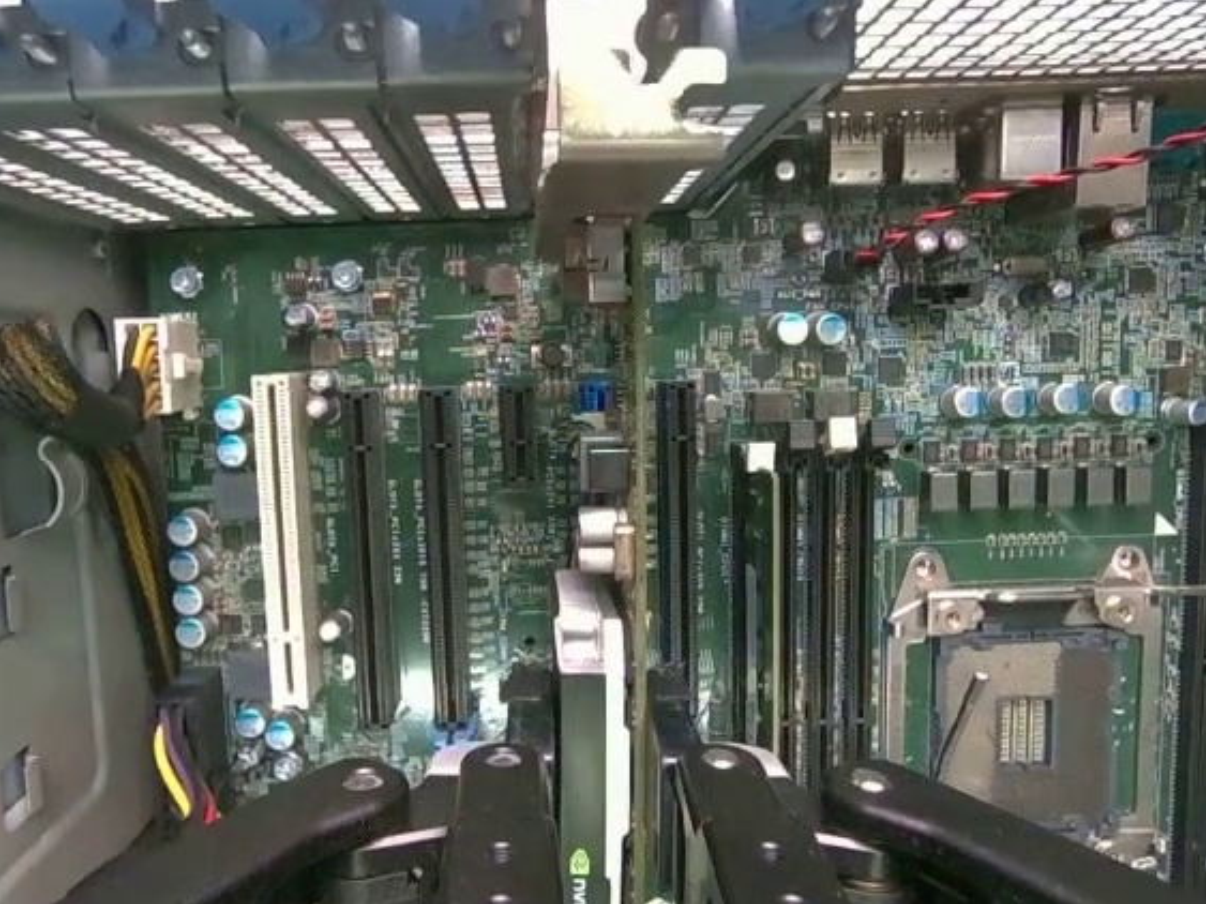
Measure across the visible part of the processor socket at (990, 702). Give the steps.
Physical span ≈ 7.7 cm
Edges: (885, 704), (1159, 701)
Apparent span = √((1159 − 885)² + (704 − 701)²) = 274 px
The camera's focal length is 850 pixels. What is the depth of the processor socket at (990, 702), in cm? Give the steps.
Depth = focal length × physical span ÷ apparent span = 850 × 7.7 ÷ 274 = 23.9 cm
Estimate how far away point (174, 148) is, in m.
0.14
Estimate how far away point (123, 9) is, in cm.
9.9
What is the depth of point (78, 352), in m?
0.20
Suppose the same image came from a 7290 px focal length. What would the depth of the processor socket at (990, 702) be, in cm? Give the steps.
Depth = focal length × physical span ÷ apparent span = 7290 × 7.7 ÷ 274 = 204.9 cm
